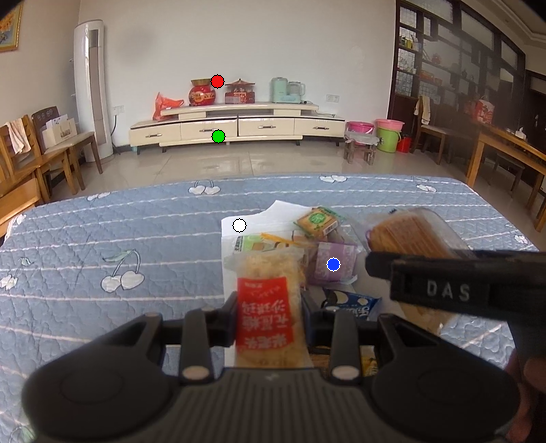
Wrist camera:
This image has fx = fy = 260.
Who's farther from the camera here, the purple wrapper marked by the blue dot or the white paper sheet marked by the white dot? The white paper sheet
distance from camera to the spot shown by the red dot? 2.18 m
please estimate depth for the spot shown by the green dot 2.30 m
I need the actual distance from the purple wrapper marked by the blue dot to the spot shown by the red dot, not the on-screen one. 2.56 m
